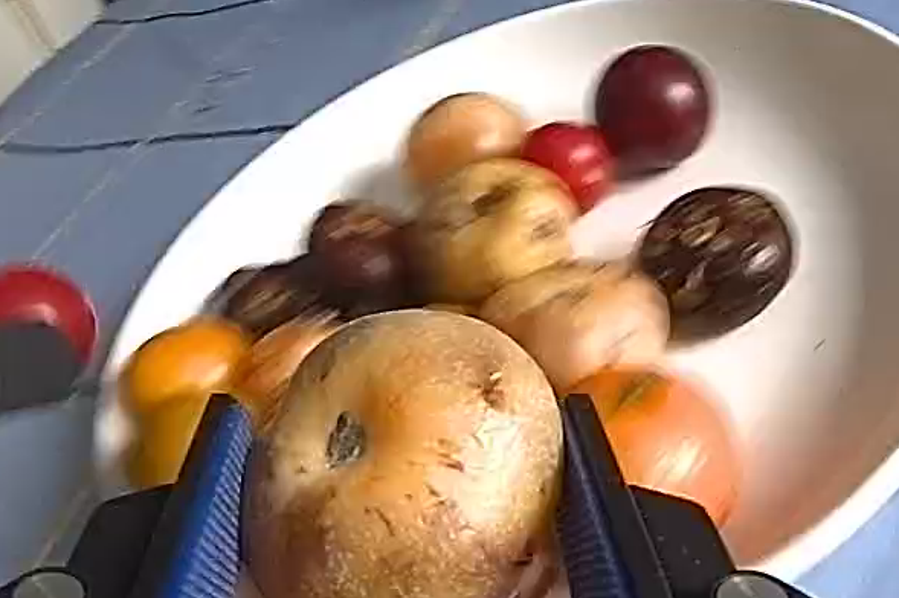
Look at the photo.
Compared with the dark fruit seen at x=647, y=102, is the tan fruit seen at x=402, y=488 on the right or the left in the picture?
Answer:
Left.
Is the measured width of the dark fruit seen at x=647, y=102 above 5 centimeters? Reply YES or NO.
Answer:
NO.
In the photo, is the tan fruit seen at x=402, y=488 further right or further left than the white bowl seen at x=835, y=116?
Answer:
Left.
